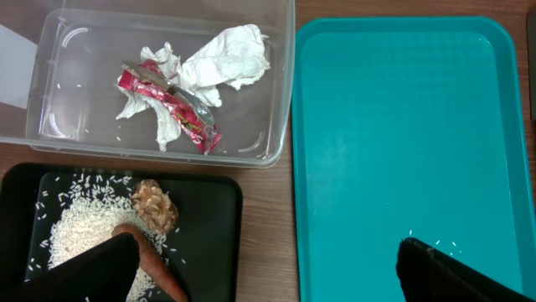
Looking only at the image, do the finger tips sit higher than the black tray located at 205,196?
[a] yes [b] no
[b] no
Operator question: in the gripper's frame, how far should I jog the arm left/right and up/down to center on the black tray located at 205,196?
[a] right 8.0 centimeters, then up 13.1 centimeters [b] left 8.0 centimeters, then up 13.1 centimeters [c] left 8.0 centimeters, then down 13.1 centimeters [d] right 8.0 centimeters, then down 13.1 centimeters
[c] left 8.0 centimeters, then down 13.1 centimeters
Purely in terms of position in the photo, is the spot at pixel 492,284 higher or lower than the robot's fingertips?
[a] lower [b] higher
[a] lower
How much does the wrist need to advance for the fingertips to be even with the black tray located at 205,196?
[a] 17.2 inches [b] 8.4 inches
[b] 8.4 inches
